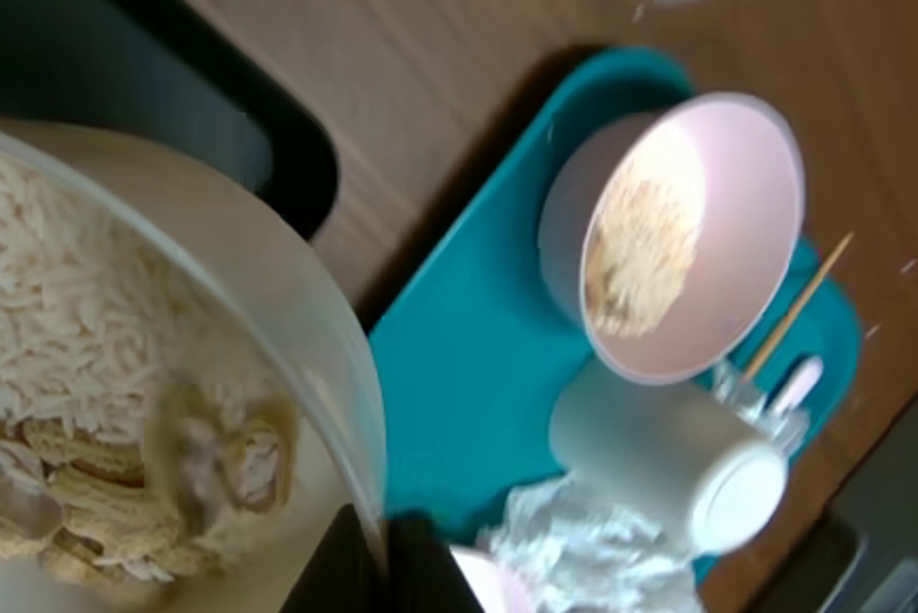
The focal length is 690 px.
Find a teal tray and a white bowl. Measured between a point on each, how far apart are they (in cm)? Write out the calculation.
Teal tray: pixel (478, 344), depth ~ 31.3 cm
White bowl: pixel (728, 130), depth ~ 27.7 cm
Difference across the image ~ 13.2 cm
Depth difference = 31.3 - 27.7 = 3.6 cm
Straight-line distance = sqrt(difference across the image**2 + depth difference**2) = sqrt(13.2**2 + 3.6**2) = 13.7 cm
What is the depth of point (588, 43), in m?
0.287
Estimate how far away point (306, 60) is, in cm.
24.3
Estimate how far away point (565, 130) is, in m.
0.287
